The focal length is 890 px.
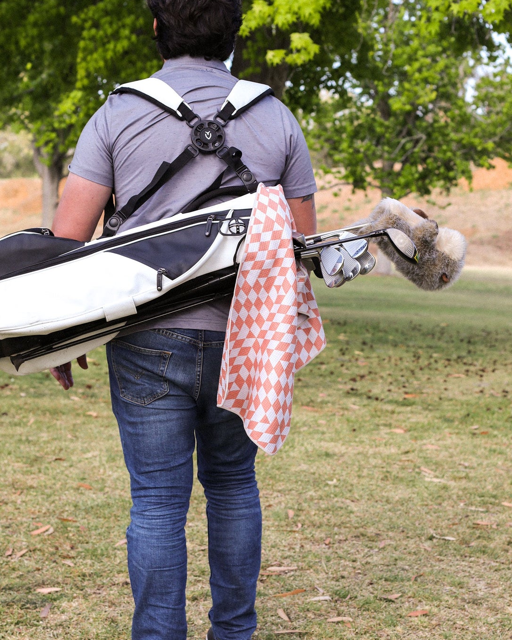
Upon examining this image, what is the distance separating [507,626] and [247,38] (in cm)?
1094

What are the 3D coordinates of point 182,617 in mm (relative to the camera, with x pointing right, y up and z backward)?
(-226, -913, -2722)

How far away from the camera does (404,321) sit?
657 inches

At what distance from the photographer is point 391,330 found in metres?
14.8

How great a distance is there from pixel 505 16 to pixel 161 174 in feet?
33.8

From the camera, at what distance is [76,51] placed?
14.4m

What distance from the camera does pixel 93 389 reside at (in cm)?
833

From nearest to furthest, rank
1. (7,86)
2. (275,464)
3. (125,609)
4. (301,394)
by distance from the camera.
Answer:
(125,609) < (275,464) < (301,394) < (7,86)

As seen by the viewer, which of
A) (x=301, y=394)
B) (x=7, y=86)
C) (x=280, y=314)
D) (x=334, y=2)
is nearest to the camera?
(x=280, y=314)

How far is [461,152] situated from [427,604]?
94.7 ft

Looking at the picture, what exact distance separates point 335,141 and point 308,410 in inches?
988

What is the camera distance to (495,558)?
424 centimetres

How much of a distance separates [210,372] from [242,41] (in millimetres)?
11079

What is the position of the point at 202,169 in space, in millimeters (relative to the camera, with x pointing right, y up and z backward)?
(-158, 441, -2606)

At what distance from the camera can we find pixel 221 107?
2.62 meters

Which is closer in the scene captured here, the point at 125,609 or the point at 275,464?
the point at 125,609

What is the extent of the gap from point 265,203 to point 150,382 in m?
0.63

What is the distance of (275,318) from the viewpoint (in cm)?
255

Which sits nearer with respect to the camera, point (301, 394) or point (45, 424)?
point (45, 424)

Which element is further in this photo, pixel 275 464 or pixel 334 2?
pixel 334 2

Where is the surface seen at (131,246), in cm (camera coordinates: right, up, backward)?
(-35, 21, -253)

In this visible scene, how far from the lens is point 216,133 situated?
8.46 feet

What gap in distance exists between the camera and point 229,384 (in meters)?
2.56
